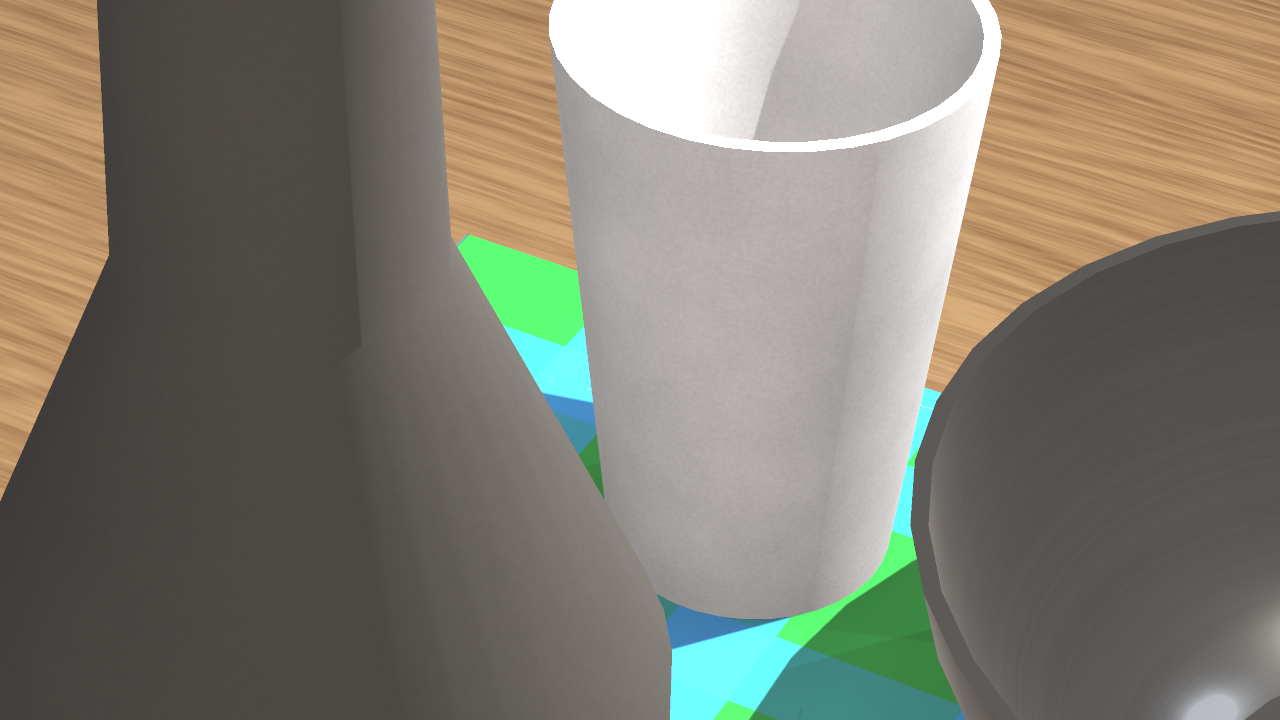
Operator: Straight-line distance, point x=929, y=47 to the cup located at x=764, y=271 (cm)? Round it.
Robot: 6 centimeters
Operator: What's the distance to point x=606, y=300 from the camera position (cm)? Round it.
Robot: 58 centimeters
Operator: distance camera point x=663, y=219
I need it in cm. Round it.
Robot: 56 centimeters
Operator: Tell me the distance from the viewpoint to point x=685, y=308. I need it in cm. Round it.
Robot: 57 centimeters
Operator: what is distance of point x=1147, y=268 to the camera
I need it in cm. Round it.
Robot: 60 centimeters
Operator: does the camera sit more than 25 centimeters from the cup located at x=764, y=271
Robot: yes
